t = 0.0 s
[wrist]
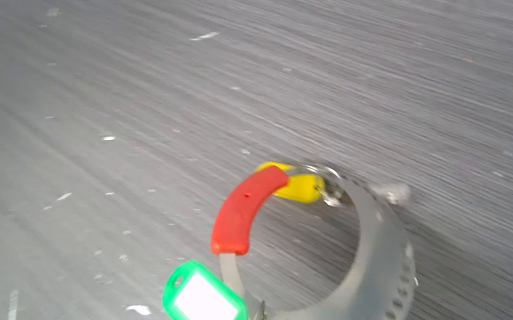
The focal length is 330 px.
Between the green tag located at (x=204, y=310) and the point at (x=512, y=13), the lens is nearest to the green tag located at (x=204, y=310).
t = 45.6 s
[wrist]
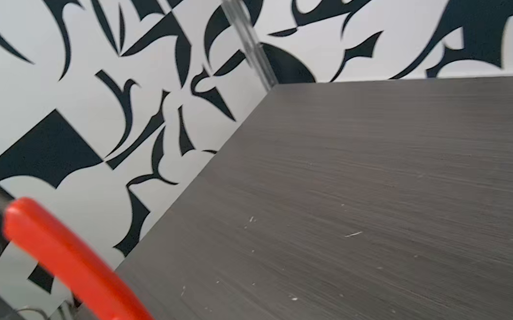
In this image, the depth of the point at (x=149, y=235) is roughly 69.4 centimetres.
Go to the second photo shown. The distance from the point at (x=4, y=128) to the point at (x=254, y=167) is 47.3 centimetres.
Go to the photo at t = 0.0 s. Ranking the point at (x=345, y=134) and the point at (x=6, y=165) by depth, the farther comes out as the point at (x=6, y=165).
